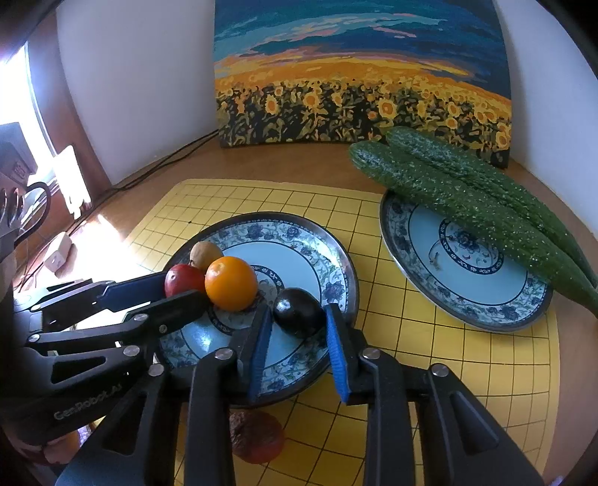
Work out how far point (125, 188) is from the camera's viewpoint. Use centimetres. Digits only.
34.7
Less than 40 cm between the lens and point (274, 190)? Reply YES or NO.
YES
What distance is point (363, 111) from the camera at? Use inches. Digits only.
10.8
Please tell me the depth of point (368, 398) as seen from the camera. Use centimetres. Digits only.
6.3
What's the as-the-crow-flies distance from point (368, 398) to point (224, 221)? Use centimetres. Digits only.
17.1
